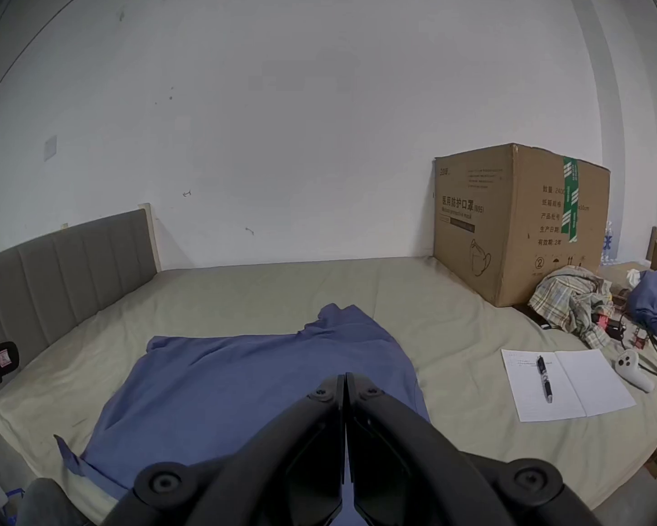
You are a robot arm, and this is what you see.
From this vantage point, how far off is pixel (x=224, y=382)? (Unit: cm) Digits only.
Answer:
45.4
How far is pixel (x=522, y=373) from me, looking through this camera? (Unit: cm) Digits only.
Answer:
39.4
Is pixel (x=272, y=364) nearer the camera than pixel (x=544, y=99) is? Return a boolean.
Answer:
true
